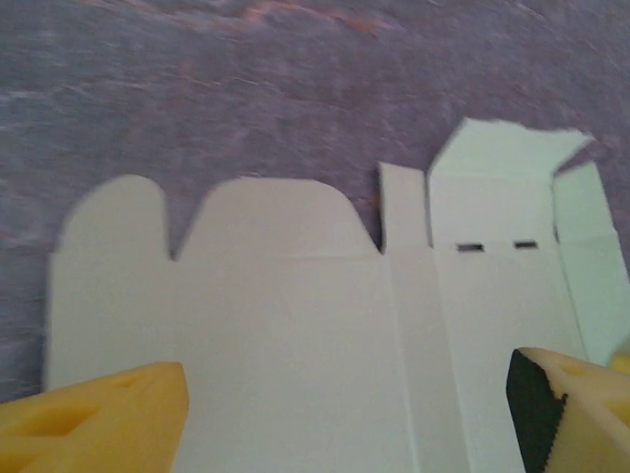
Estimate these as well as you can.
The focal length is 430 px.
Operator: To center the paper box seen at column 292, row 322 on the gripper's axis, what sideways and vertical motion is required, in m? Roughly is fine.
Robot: 0.02 m to the left and 0.06 m down.
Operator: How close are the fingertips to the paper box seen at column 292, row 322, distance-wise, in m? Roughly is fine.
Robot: About 0.10 m.
